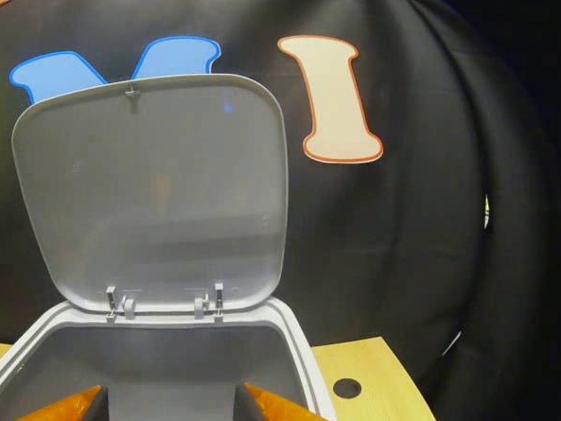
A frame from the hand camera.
1. how far between the spot at pixel (344, 295) and the spot at pixel (26, 151)
[a] 0.556 m
[b] 1.036 m
[a] 0.556 m
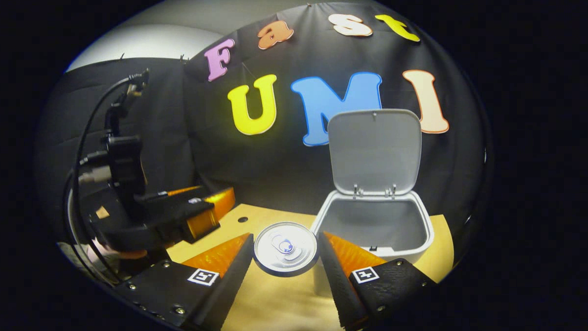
2. how far between the spot at pixel (193, 179) and the spot at pixel (382, 174)
[a] 6.620 m
[b] 3.642 m
[c] 1.102 m
[d] 2.004 m
[c] 1.102 m
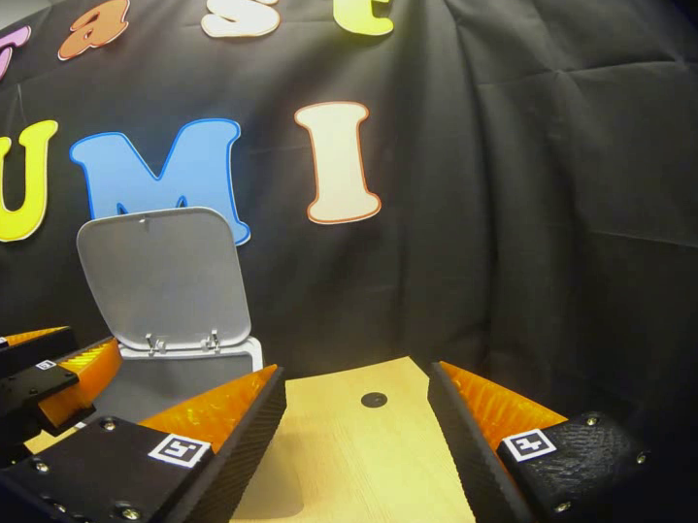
3. how far between the spot at pixel (172, 401) and the spot at pixel (550, 88)
[a] 0.999 m
[b] 1.622 m
[c] 2.632 m
[a] 0.999 m
